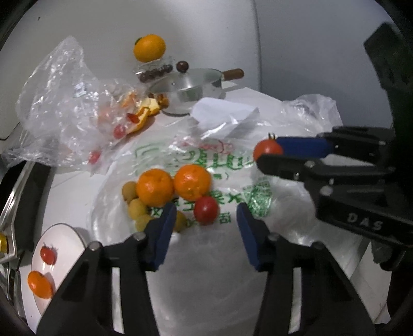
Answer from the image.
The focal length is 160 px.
- the smaller tomato at 206,213 width, estimated: 1.0 inches
- depth to the smaller tomato at 206,213: 5.8 inches
